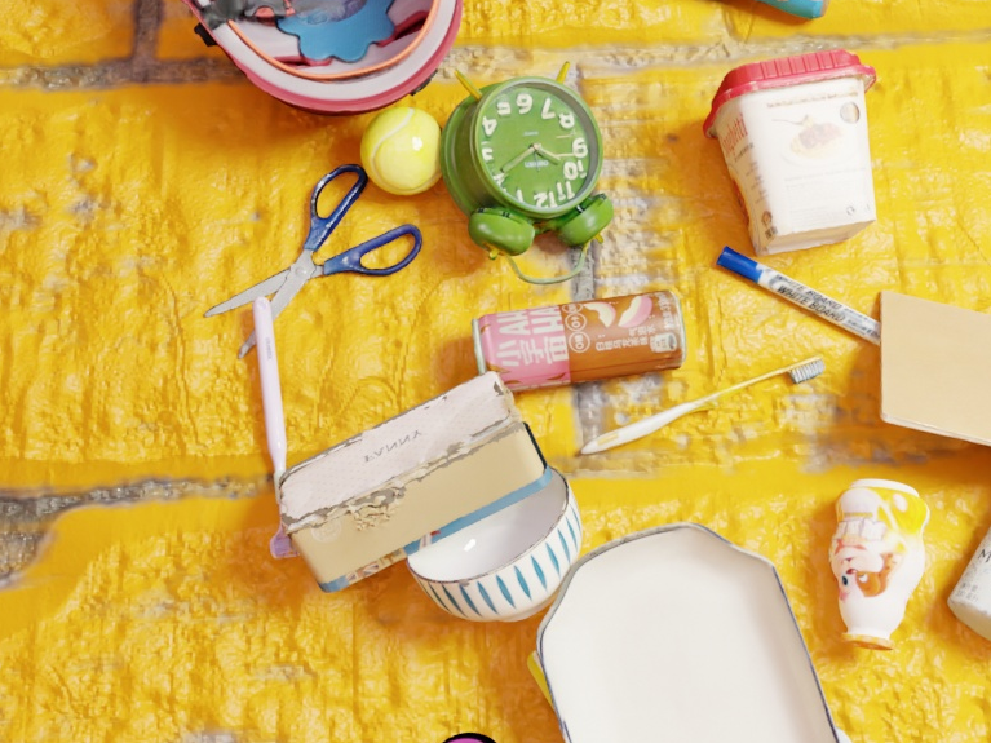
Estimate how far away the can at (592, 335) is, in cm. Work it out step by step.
Edges: (476, 357), (684, 327)
True span across the view ≈ 14.9 cm
Span in the image = √((684 - 476)² + (357 - 327)²) = 210 px
Focal length ≈ 1190 px
Depth = focal length × true span / span in the image = 1190 × 14.9 / 210 = 84.4 cm
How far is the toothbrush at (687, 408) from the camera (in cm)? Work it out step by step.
Edges: (579, 449), (823, 363)
True span across the view ≈ 18.6 cm
Span in the image = √((823 - 579)² + (449 - 363)²) = 259 px
Depth = focal length × true span / span in the image = 1190 × 18.6 / 259 = 85.5 cm
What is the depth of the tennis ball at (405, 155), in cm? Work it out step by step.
Edges: (400, 104), (400, 195)
True span across the view ≈ 6.8 cm
Span in the image = 195 - 104 = 91 px
Depth = focal length × true span / span in the image = 1190 × 6.8 / 91 = 88.9 cm
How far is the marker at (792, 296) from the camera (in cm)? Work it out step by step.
Edges: (719, 254), (879, 335)
True span across the view ≈ 13.2 cm
Span in the image = √((879 - 719)² + (335 - 254)²) = 179 px
Depth = focal length × true span / span in the image = 1190 × 13.2 / 179 = 87.8 cm
